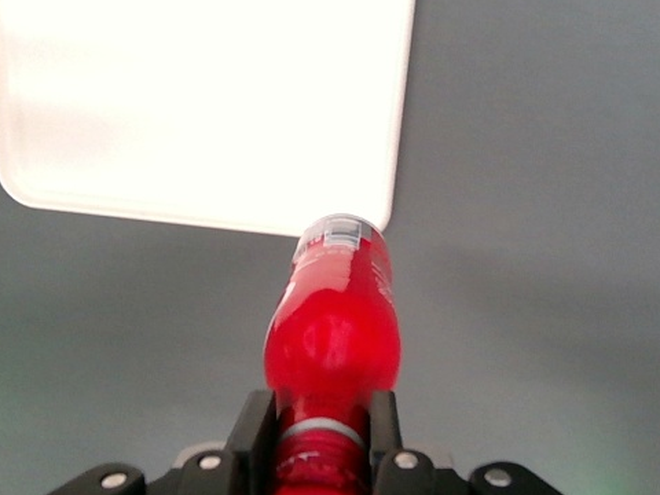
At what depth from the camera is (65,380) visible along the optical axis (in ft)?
1.916

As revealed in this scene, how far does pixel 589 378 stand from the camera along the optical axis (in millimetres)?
532

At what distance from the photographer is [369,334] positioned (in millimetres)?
181

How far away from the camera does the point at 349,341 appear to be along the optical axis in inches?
6.94

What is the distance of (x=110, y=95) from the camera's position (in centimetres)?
48.8

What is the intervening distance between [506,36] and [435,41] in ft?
0.201

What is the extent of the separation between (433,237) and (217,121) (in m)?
0.228

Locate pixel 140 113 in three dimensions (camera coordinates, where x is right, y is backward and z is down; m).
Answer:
(-0.174, -0.490, -0.124)

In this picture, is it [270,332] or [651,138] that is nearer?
[270,332]

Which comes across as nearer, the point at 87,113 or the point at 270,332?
the point at 270,332

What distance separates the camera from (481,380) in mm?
543

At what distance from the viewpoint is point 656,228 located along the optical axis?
1.580 feet

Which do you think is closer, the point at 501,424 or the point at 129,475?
the point at 129,475

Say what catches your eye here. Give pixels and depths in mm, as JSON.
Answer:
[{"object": "bottle", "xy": [332, 322], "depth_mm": 180}]

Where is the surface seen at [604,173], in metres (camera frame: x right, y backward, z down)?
(0.250, -0.471, -0.067)

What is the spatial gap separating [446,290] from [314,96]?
0.223 meters

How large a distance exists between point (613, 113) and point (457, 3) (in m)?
0.169

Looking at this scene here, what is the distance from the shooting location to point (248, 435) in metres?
0.126
